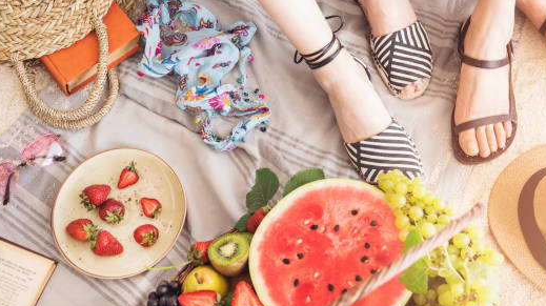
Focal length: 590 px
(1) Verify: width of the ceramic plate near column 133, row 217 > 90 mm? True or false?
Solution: true
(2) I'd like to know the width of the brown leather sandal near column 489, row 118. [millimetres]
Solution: approx. 92 mm
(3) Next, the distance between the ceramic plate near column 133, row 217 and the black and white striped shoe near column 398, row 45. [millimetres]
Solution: approx. 467 mm
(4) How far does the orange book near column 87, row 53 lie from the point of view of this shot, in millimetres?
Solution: approx. 924 mm
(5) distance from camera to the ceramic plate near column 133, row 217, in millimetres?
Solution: approx. 838 mm
